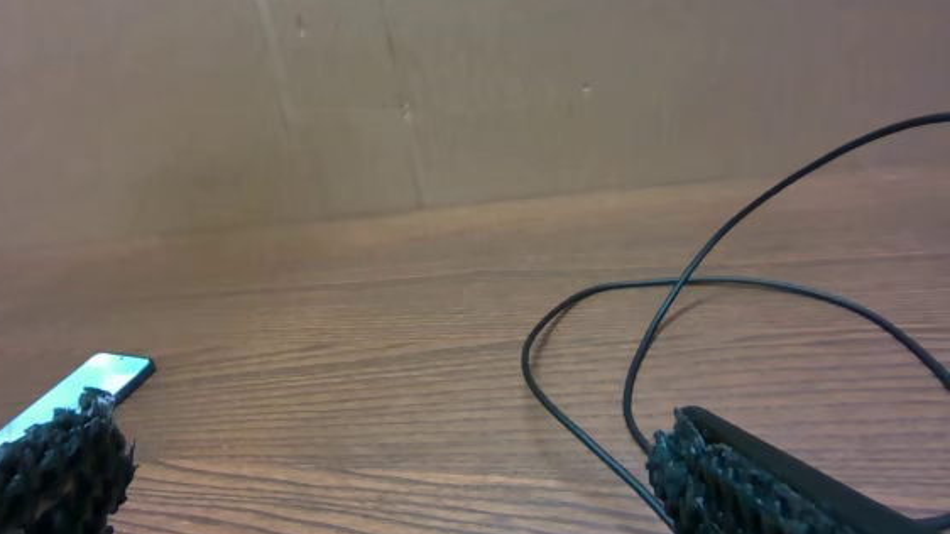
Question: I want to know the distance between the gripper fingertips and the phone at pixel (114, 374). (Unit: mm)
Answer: 440

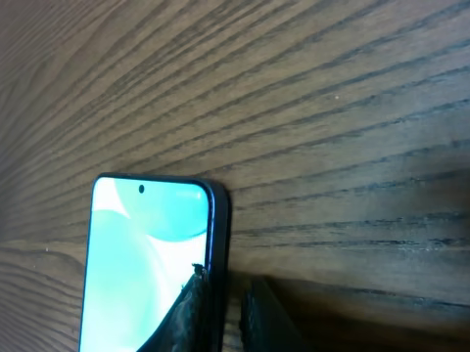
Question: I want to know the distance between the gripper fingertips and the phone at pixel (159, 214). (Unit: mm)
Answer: 39

